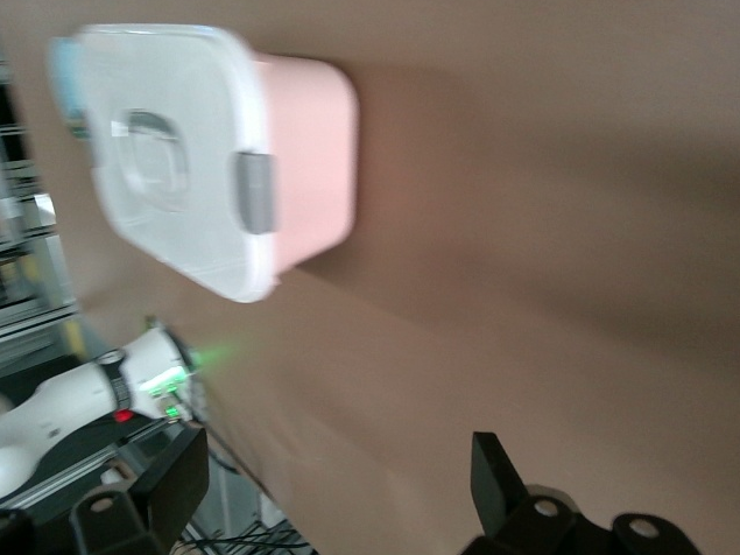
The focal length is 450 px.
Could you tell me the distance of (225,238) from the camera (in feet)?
1.311

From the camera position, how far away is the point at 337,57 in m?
0.451

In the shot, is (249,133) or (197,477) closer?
(197,477)

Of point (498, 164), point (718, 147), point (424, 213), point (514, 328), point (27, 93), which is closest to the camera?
point (718, 147)

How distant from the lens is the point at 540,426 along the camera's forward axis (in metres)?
0.428

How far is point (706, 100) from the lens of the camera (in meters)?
0.275

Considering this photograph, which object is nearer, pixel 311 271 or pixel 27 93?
pixel 311 271

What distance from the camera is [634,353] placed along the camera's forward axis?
1.148 feet

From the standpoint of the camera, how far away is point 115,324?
1.223 meters

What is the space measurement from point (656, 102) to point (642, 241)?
0.312ft

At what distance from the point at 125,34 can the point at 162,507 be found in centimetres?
42.3

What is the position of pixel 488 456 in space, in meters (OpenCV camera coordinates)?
(0.034, 0.051, 0.128)

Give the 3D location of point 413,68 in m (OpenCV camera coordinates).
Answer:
(0.038, -0.186, 0.400)

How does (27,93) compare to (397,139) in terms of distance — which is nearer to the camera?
(397,139)

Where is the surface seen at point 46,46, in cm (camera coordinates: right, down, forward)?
(-67.8, -48.4, 94.1)

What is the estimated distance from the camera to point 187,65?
13.81 inches

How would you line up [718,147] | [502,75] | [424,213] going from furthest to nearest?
1. [424,213]
2. [502,75]
3. [718,147]

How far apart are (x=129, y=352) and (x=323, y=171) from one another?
0.717 metres

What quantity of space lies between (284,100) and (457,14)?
0.155m

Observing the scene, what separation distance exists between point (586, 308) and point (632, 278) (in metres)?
0.044

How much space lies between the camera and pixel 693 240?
0.301 m

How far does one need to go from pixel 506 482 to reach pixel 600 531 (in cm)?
2.3

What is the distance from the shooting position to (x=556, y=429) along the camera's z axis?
418 millimetres
